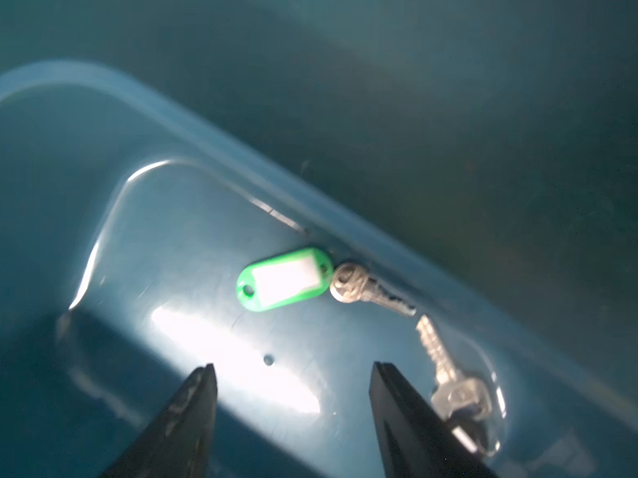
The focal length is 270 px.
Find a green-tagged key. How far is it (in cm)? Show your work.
Location: (315, 278)
Endpoints: (236, 293), (333, 265)
Size in pixels = sqrt((333 - 236)^2 + (293 - 265)^2) = 101 px
Actual size ≈ 4.9 cm
Distance = focal length * actual size / size in pixels = 270 * 4.9 / 101 = 13.1 cm
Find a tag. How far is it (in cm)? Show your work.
Location: (285, 278)
Endpoints: (236, 293), (333, 265)
Size in pixels = sqrt((333 - 236)^2 + (293 - 265)^2) = 101 px
Actual size ≈ 4.9 cm
Distance = focal length * actual size / size in pixels = 270 * 4.9 / 101 = 13.1 cm
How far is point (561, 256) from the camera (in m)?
0.123
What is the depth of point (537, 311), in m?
0.126
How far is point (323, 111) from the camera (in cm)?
13.0
